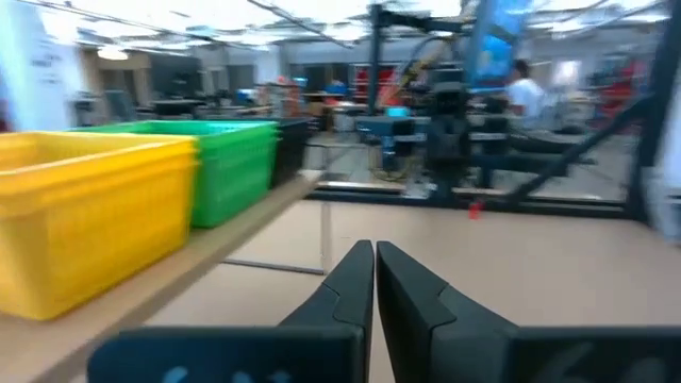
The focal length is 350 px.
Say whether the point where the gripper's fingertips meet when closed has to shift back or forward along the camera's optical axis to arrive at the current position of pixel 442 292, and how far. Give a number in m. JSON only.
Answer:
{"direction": "back", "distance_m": 0.039}

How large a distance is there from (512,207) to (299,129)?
1.381 feet

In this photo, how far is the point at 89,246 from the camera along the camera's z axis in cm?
17.2

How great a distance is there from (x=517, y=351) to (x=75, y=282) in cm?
20.5

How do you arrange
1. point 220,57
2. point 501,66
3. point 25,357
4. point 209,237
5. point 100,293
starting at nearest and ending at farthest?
point 25,357, point 100,293, point 209,237, point 501,66, point 220,57

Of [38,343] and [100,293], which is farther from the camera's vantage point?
[100,293]

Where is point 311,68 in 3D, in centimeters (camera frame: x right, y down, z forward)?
(-35.9, -140.2, 382.8)

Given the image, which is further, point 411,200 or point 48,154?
point 411,200

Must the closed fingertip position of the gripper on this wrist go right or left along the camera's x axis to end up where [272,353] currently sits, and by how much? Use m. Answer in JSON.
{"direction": "left", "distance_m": 0.017}

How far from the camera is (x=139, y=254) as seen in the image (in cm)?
20.6

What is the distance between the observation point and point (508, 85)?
551 millimetres

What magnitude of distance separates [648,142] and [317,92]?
3585 mm

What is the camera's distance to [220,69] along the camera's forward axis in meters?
3.978

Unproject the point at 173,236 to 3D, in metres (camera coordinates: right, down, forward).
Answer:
(-0.114, 0.028, 0.231)

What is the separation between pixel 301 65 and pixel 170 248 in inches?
154.42

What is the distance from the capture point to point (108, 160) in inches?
6.69

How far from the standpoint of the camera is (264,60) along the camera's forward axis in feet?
12.861

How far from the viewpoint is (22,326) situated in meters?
0.162

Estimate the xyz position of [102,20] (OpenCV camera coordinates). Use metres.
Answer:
(-2.739, -1.977, 3.873)

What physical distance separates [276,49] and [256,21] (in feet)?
1.149

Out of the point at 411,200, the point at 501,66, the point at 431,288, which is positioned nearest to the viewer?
the point at 431,288

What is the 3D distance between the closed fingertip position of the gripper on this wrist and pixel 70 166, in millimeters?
143

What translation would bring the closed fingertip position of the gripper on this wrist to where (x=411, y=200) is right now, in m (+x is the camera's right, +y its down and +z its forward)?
(0.115, -0.008, 0.530)

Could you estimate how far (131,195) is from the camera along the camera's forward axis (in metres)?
0.189

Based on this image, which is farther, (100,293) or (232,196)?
(232,196)

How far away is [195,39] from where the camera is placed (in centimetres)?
391.9
